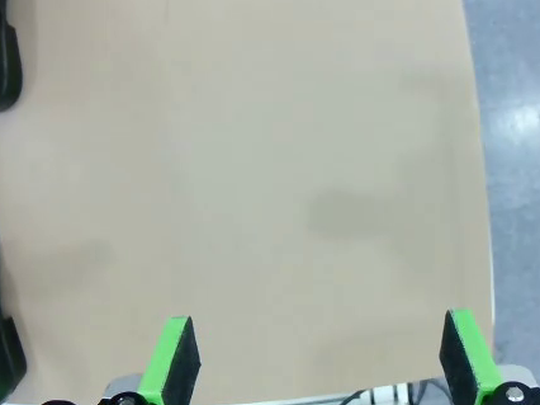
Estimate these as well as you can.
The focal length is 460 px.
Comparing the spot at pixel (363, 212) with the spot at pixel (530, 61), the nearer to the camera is the spot at pixel (363, 212).
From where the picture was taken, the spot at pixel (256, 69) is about 358 millimeters away.
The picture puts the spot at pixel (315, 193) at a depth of 369 millimeters.
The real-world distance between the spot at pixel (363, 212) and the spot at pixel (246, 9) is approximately 190 millimeters.
